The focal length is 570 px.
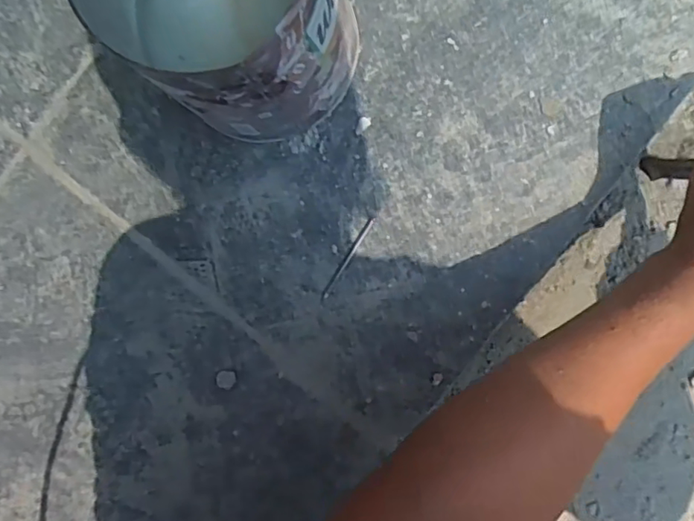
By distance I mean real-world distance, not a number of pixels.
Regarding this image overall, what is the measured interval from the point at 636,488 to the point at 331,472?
0.26m

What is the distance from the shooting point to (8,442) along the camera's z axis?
0.48 m

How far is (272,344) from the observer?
17.77 inches

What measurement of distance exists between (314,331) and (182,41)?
235 mm

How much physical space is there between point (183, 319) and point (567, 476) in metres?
0.30

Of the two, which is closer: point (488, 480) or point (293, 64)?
point (488, 480)

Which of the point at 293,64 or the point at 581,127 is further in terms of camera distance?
the point at 581,127

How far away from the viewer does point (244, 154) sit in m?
0.46

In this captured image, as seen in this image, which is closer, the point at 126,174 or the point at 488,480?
the point at 488,480

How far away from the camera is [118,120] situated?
474mm

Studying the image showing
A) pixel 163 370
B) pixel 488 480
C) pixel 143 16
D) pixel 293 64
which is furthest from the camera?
pixel 163 370

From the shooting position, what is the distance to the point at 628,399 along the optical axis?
304mm

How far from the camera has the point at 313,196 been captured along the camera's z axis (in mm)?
448

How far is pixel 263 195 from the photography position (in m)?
0.46

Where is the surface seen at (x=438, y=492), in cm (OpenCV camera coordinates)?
(4.5, 11.4, 27.9)

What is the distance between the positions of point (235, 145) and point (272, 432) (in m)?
0.23

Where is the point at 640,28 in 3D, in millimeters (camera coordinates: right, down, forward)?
(217, -171, 419)

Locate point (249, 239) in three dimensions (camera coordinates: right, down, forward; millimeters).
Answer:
(-77, -17, 452)

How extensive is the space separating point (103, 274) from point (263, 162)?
0.535 ft

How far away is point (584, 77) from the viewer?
0.42 m

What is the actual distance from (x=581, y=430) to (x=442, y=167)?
21.7 centimetres

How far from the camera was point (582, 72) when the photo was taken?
42.3 cm

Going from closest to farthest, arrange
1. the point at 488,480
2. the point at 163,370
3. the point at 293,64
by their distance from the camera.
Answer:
the point at 488,480 → the point at 293,64 → the point at 163,370
